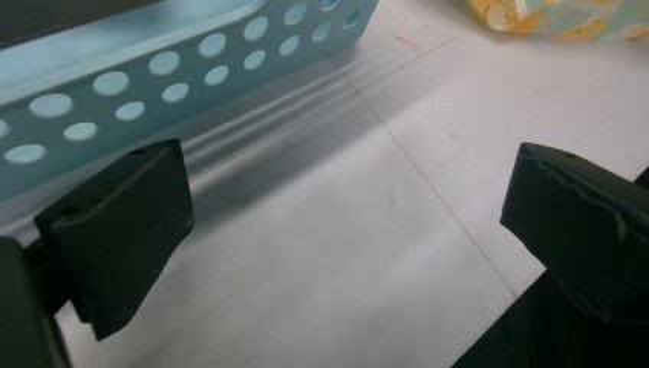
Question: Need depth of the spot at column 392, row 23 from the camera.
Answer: Somewhere near 16.9 centimeters.

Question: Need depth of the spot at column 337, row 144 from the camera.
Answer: Somewhere near 14.0 centimeters.

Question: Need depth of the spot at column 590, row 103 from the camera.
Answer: Somewhere near 17.6 centimeters.

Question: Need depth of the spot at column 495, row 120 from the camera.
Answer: Somewhere near 16.0 centimeters.

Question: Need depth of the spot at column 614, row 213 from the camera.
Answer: Somewhere near 5.9 centimeters.

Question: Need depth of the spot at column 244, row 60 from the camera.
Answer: Somewhere near 11.5 centimeters.

